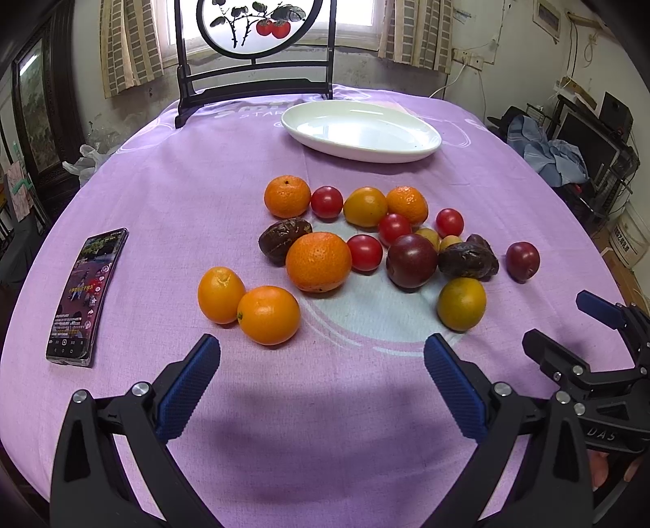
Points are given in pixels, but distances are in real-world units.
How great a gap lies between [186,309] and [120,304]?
0.073m

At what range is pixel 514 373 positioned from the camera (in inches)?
5.48

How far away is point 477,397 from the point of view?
0.204 ft

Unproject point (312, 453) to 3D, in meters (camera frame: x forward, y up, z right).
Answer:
(0.115, -0.107, -0.005)

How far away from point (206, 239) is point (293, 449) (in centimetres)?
18.6

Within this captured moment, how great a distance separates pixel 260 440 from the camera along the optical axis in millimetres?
118

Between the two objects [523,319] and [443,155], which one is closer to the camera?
[523,319]

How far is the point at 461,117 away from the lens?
490mm

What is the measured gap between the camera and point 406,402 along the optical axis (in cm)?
13.4

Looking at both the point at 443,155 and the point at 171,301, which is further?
the point at 443,155

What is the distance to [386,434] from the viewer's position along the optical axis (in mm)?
122

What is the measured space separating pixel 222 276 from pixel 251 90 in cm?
51.9

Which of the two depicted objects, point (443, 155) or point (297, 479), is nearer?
point (297, 479)

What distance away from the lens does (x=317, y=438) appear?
121 mm

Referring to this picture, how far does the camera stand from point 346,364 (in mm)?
150

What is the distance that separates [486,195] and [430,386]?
283 mm

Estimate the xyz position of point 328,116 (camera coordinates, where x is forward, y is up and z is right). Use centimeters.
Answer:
(39.6, 27.6, 1.3)

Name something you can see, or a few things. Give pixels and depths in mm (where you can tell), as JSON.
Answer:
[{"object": "round painted panel", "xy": [254, 38]}, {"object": "empty white oval plate", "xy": [361, 131], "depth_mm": 370}, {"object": "phone", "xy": [87, 290]}]
